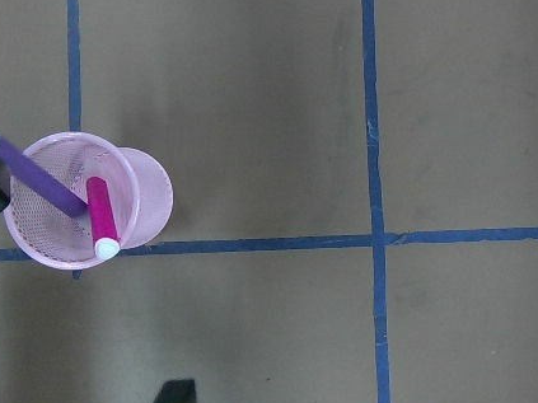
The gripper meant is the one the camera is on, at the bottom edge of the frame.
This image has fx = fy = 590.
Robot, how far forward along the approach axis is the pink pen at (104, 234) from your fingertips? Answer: 223 millimeters
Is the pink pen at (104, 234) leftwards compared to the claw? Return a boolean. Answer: true
